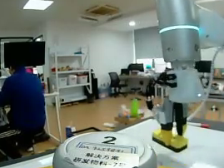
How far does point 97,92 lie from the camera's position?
18.642 feet

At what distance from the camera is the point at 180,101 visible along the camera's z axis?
1.242 feet

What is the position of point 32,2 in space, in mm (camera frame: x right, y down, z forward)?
(-1748, -1818, 3318)

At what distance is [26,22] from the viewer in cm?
464.5

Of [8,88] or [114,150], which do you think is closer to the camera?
[114,150]

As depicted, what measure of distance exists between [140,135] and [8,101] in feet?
4.50

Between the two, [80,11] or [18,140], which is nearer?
[18,140]

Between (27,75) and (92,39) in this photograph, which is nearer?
(27,75)

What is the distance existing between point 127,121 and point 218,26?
2.62m

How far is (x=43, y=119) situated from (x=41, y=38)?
4134mm

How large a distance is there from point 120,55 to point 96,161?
6333 mm

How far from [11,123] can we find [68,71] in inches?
141.07

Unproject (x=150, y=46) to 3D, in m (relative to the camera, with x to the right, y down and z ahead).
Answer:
(1.314, -1.307, 5.872)

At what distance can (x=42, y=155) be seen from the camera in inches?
19.70

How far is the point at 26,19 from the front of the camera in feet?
14.60

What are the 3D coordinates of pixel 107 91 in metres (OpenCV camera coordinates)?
(-0.142, 0.243, 6.045)

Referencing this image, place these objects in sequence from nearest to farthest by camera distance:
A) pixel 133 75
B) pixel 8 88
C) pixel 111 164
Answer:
pixel 111 164, pixel 8 88, pixel 133 75

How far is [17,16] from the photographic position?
4.04 meters

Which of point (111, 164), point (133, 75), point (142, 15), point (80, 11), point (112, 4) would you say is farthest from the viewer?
point (133, 75)

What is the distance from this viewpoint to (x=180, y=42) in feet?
1.18

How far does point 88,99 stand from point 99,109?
1127 mm

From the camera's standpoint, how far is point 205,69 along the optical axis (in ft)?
14.50

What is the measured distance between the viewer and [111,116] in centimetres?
364.9
